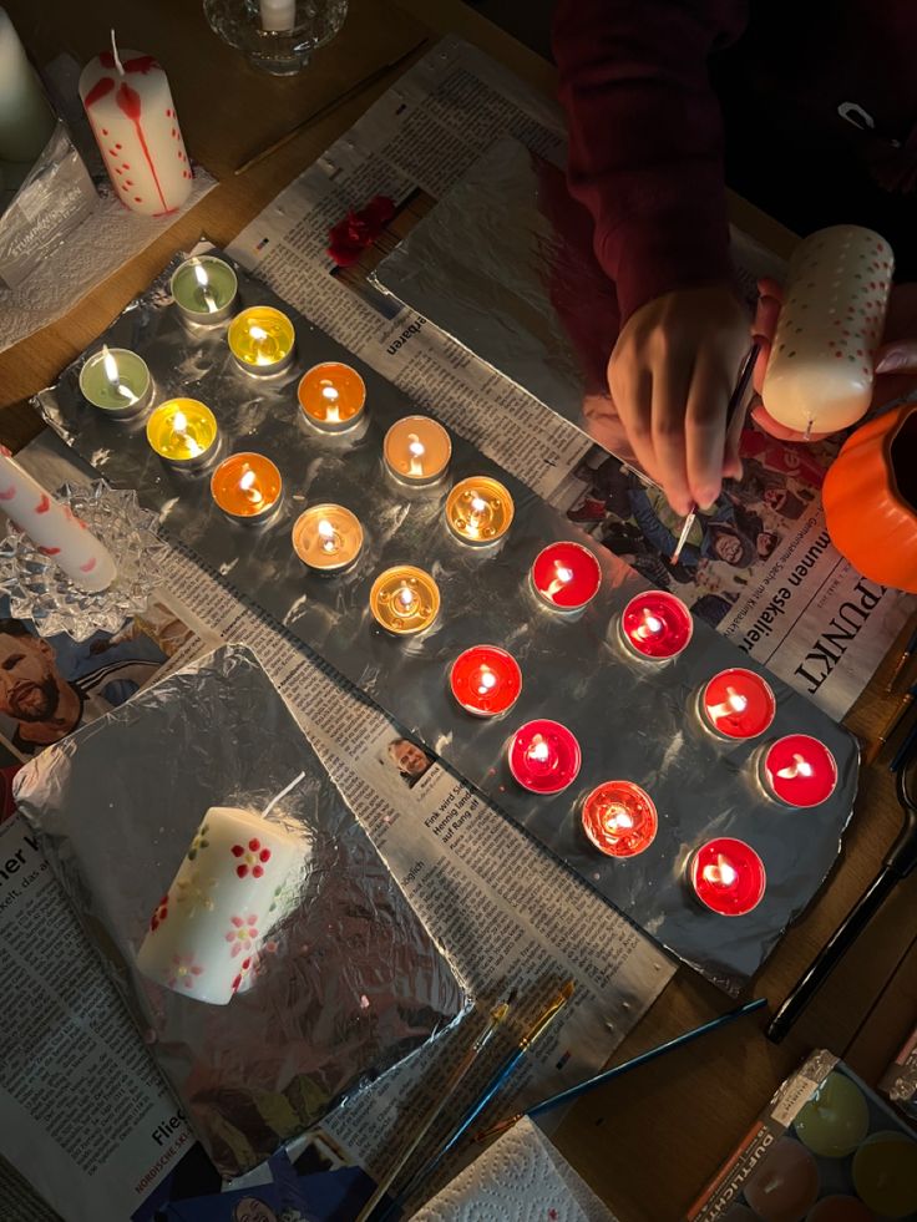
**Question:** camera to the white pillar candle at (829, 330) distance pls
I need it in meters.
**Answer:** ~0.695 meters

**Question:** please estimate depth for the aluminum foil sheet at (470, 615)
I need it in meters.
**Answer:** ~0.764 meters

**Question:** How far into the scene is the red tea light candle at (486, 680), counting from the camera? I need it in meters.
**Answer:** ~0.753 meters

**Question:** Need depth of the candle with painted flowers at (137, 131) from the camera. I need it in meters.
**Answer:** ~0.756 meters

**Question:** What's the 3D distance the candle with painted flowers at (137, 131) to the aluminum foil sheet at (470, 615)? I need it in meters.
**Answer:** ~0.325 meters

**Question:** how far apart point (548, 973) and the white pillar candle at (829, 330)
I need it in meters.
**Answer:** ~0.362 meters

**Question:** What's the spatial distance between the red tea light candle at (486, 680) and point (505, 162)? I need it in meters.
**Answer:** ~0.330 meters

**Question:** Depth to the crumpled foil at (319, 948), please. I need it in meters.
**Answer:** ~0.700 meters

